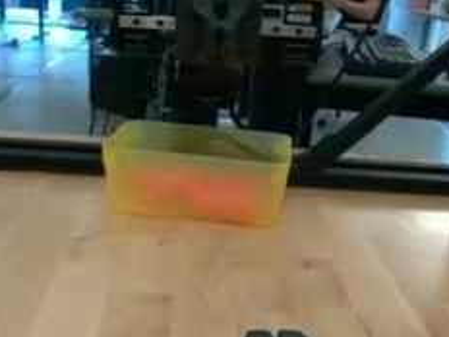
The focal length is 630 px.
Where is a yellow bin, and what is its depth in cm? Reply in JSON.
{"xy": [194, 173], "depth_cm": 57.9}
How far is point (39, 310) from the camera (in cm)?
44.1
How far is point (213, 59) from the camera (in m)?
0.510
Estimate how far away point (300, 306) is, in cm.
47.4
